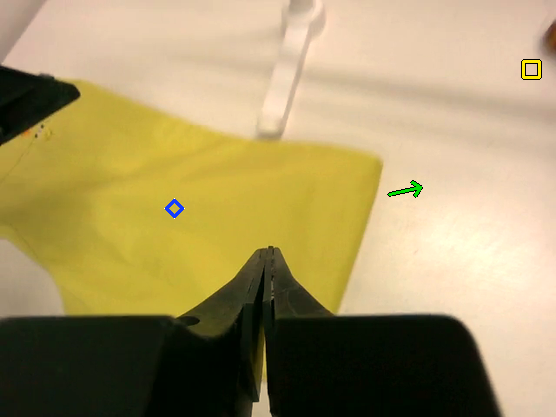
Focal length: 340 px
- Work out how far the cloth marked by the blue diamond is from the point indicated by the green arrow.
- around 283 mm
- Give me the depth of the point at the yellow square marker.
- around 381 mm
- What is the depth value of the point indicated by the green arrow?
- around 364 mm
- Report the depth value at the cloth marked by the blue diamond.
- around 416 mm
